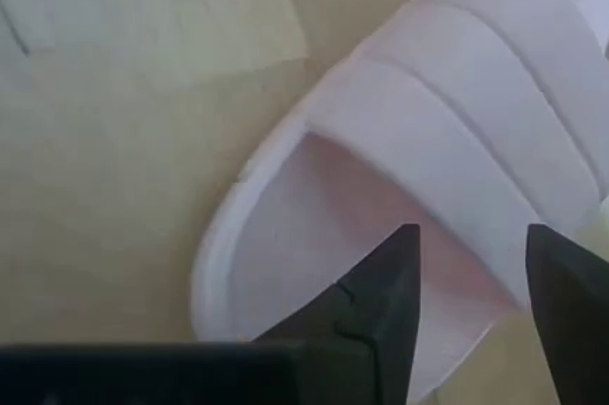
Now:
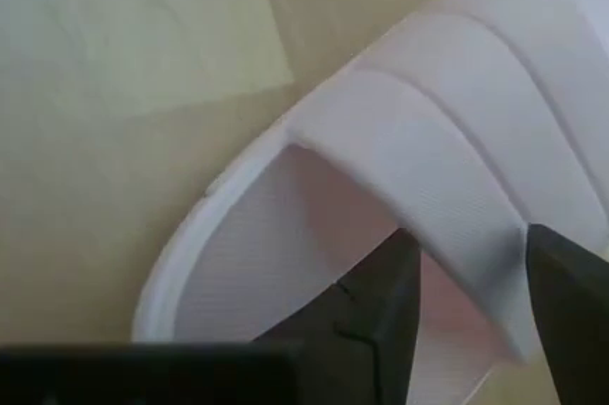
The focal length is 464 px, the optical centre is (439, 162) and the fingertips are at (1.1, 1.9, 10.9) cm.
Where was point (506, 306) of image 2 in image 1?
[504, 263]
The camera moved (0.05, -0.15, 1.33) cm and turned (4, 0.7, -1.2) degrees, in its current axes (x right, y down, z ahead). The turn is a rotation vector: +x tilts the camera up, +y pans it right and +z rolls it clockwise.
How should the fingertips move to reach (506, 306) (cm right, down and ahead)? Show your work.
In image 1: (504, 263)
Lens distortion: small
With the camera's turn undone = (504, 263) rotated by (-4, -0.7, 1.2) degrees = (497, 299)
Shift in x = 497 − 506 = -9 px, too small to triangulate
Estimated depth ≈ 11.0 cm
Right of the camera = (x − centre x) × depth ÷ focal length = (506 − 439) × 11.0 ÷ 464 = 1.6 cm
Down from the camera = (y − centre y) × depth ÷ focal length = (306 − 162) × 11.0 ÷ 464 = 3.4 cm
From the fingertips = (right, down, depth) − fingertips = (1.6, 3.4, 11.0) − (1.1, 1.9, 10.9) = (0.5, 1.5, 0.1) cm
Between the fingers? maybe
